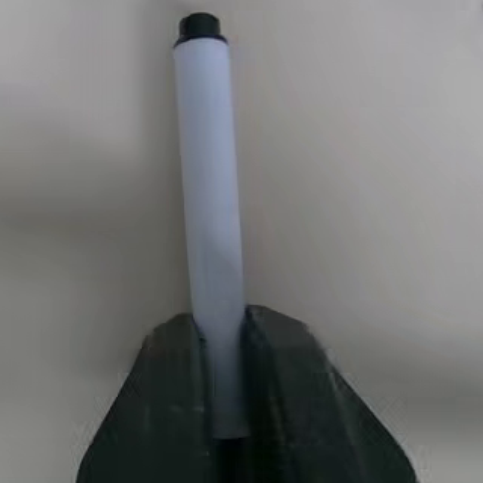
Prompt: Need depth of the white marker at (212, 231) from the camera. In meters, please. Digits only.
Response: 0.091

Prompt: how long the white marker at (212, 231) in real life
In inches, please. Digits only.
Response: 2.4

